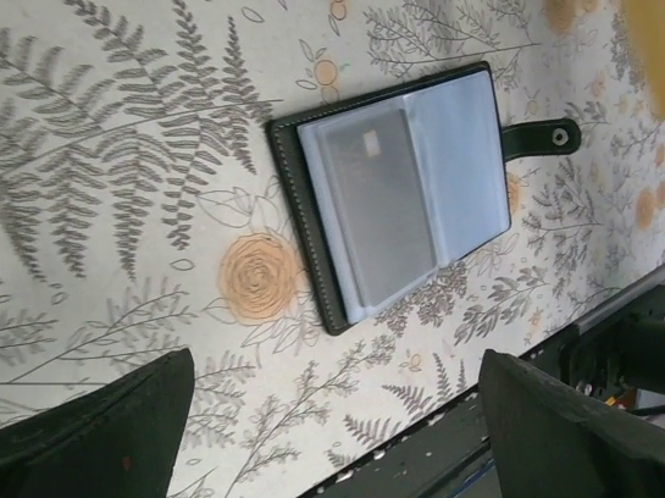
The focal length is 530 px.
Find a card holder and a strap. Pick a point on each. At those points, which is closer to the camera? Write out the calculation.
Card holder: at (388, 158), depth ≈ 25.7 cm
Strap: at (547, 137), depth ≈ 31.4 cm
Compare the depths: 25.7 < 31.4
Answer: card holder
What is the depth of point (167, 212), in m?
0.202
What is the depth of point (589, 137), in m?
0.399
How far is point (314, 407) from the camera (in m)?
0.261
